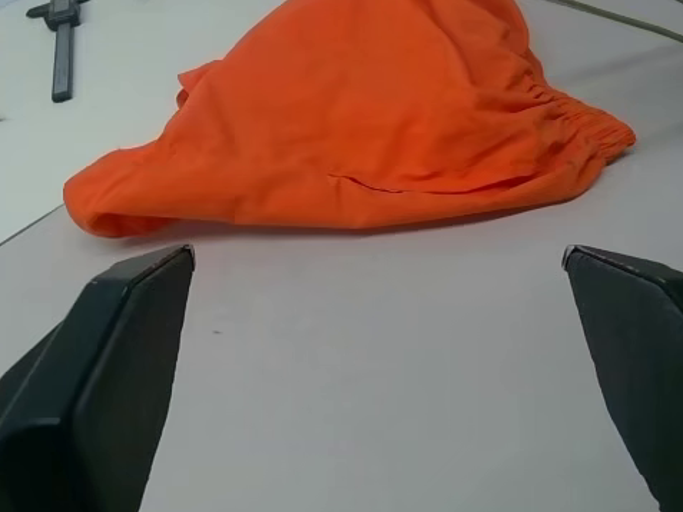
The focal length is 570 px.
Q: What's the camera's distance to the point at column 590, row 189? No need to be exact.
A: roughly 33 centimetres
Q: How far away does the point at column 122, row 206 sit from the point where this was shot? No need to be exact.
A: roughly 32 centimetres
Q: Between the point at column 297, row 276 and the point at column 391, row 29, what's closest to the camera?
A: the point at column 297, row 276
